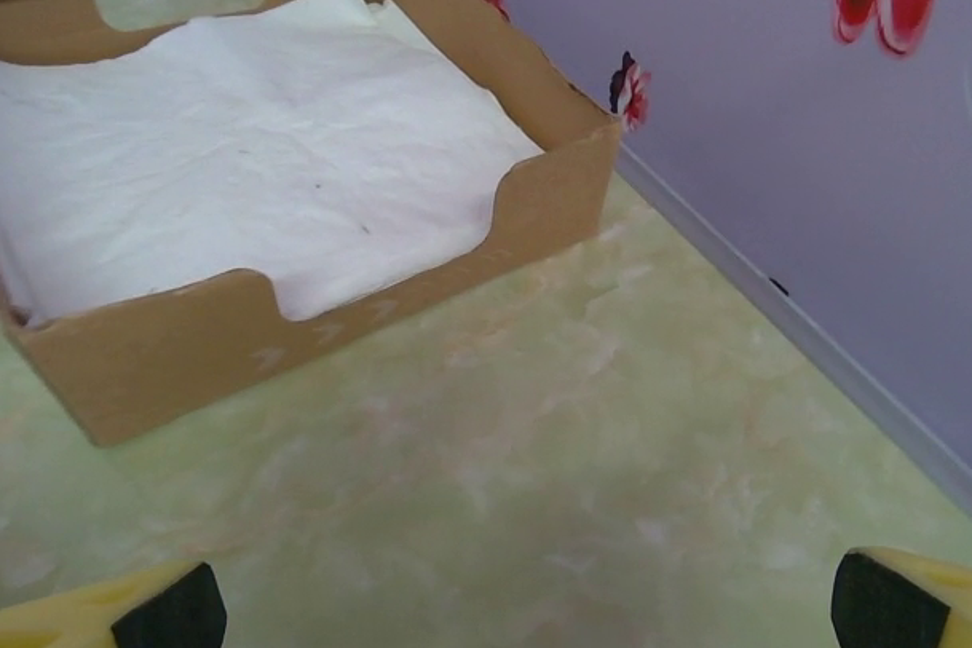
Looking down the gripper's axis, the fingertips are behind the cardboard napkin tray at pixel column 176, row 342 by 94 mm.
Centering the tool tip on the cardboard napkin tray at pixel column 176, row 342 calls for a sideways translation of 100 mm to the left.
